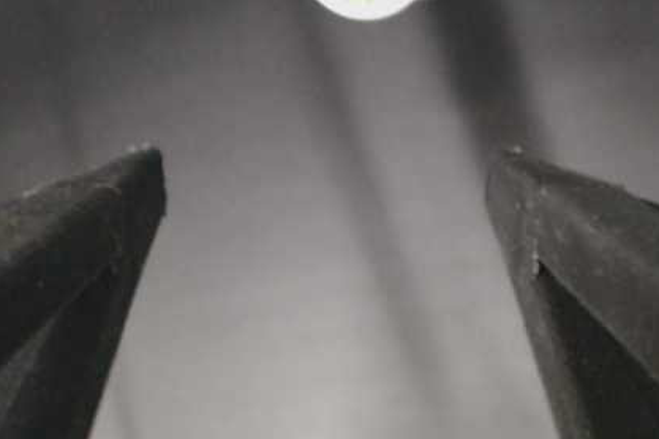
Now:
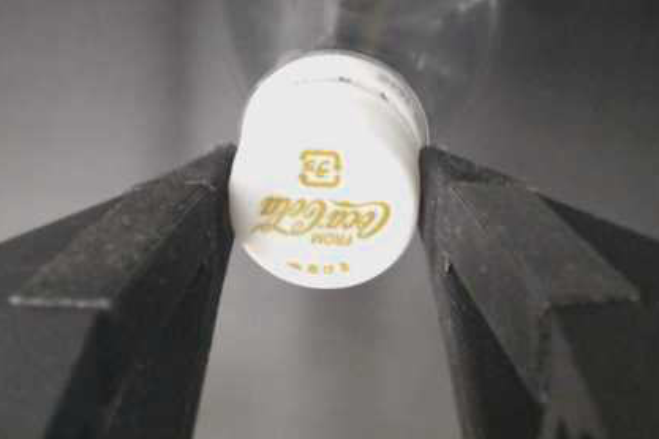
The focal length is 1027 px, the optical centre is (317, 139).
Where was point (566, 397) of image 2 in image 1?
on the gripper
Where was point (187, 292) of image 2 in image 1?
on the gripper
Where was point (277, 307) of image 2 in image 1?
[468, 232]
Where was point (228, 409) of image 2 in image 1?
[460, 346]
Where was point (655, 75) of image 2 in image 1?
out of view
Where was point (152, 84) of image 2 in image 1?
[303, 67]
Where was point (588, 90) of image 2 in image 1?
out of view
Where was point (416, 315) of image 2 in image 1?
hidden
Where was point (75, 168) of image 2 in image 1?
[266, 161]
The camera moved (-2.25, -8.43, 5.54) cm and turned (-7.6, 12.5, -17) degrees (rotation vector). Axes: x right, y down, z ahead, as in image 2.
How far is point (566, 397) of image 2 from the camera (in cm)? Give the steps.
Match in image 1: it moves with the camera, so can't triangulate
Estimated depth ≈ 8.8 cm
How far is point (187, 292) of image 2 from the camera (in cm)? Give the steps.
Match in image 1: it moves with the camera, so can't triangulate
Estimated depth ≈ 13.0 cm
